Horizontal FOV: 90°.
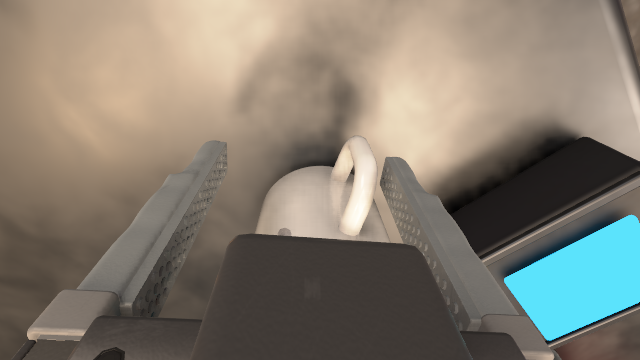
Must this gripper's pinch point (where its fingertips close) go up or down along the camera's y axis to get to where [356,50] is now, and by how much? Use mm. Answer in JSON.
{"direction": "up", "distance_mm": 68}

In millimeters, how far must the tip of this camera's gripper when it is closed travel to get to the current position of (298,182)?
37

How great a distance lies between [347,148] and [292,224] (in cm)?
5.3

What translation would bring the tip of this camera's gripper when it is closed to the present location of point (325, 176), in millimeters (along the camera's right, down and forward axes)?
(11, 6, 38)

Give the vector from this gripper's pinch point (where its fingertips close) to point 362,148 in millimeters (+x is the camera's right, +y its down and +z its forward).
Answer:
(28, -7, -8)

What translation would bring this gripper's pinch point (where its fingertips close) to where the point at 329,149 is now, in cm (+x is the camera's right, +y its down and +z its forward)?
(1.4, -1.2, 5.1)

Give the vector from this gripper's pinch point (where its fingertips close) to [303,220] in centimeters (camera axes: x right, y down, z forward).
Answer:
(-0.1, 2.9, -0.3)

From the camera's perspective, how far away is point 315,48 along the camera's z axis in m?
0.187

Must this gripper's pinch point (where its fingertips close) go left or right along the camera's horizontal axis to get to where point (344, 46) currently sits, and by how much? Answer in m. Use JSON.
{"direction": "right", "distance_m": 0.021}

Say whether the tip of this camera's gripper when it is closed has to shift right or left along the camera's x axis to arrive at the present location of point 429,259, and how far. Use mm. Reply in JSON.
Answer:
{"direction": "right", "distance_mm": 43}

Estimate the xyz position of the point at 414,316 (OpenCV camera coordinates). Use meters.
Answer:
(0.012, 0.017, 0.039)

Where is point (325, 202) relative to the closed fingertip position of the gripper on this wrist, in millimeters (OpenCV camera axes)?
(10, 21, 10)

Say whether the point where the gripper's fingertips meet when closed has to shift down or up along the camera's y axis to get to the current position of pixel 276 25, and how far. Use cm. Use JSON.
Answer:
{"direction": "up", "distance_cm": 7.8}

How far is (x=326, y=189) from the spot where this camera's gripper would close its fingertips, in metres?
0.029

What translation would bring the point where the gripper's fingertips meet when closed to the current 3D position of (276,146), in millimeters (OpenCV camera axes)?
(-22, -14, 48)

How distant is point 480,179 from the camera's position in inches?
9.25

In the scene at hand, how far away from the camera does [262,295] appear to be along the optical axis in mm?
40

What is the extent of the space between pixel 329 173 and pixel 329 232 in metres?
0.064

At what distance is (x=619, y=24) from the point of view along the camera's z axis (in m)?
0.189

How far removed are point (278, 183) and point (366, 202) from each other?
0.088m
